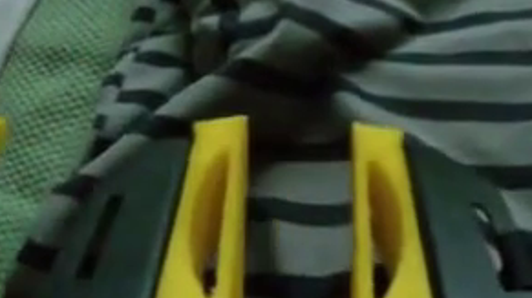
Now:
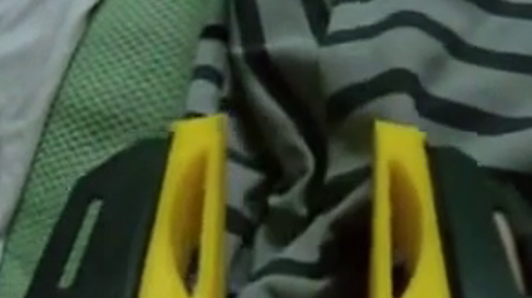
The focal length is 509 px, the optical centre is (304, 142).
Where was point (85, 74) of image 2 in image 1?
[40, 21]
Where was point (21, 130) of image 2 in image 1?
out of view
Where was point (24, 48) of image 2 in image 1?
out of view
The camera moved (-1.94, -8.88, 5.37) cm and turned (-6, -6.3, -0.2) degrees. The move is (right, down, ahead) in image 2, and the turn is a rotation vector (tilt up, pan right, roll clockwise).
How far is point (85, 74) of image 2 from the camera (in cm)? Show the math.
In image 1: (40, 21)
Lens distortion: too large to triangulate
Depth ≈ 32.4 cm
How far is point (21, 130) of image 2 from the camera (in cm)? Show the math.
In image 1: out of view, so can't triangulate
Depth ≈ 30.8 cm
